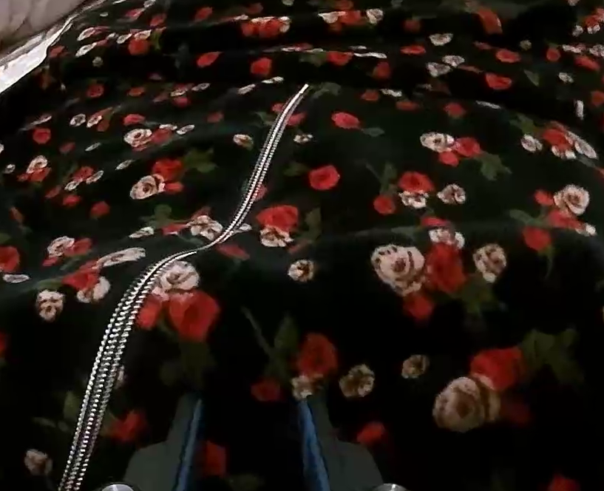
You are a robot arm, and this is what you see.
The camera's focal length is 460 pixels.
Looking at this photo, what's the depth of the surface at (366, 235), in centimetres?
13
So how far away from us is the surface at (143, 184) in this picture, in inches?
8
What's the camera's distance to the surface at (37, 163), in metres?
0.23
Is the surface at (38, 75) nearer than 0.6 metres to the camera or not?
Yes.
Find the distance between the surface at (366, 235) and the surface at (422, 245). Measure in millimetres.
17
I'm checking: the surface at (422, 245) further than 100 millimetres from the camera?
Yes.
